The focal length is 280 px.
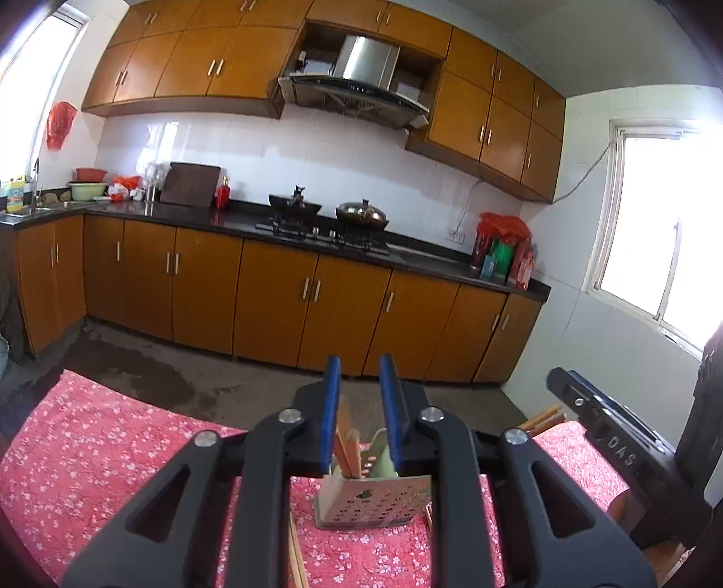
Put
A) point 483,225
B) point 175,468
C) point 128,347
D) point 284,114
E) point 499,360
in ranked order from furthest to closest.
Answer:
point 483,225, point 499,360, point 284,114, point 128,347, point 175,468

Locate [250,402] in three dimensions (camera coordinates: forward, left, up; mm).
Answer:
(1222, 540, -529)

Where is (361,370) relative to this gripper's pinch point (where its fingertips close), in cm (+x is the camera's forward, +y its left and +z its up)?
(146.6, -0.7, -40.5)

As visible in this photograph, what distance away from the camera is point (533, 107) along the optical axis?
4.526 ft

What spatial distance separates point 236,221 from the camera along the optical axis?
53.80 inches

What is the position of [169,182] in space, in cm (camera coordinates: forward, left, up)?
(147.1, 131.8, 78.0)

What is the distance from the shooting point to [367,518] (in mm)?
247

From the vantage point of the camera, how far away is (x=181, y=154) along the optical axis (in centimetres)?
149.0

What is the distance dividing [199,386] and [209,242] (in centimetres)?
73.0

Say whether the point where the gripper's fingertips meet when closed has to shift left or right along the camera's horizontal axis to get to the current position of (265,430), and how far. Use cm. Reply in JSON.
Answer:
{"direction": "left", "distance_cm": 2.6}

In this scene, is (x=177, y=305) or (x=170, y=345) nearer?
(x=177, y=305)

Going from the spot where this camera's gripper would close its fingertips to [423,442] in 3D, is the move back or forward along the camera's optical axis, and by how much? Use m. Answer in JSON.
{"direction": "back", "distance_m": 0.063}

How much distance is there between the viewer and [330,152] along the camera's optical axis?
1681 mm

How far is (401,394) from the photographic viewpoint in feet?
0.292

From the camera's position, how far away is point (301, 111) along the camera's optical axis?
1.549 metres

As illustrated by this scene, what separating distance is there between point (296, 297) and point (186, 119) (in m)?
1.581

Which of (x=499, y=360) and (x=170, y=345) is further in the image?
(x=499, y=360)

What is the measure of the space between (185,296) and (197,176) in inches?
33.85

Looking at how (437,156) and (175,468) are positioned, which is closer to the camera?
(175,468)

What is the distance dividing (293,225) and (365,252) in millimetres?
441

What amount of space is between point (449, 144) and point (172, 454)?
1.794 meters

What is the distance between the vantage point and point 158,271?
119.5 cm

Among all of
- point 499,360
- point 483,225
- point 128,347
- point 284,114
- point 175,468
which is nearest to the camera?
point 175,468

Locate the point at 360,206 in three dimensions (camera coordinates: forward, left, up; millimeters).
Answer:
(1491, -4, 491)

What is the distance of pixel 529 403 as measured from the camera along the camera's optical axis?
1594 millimetres

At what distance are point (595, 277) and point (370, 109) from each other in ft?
5.835

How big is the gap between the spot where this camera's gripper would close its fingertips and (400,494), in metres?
0.196
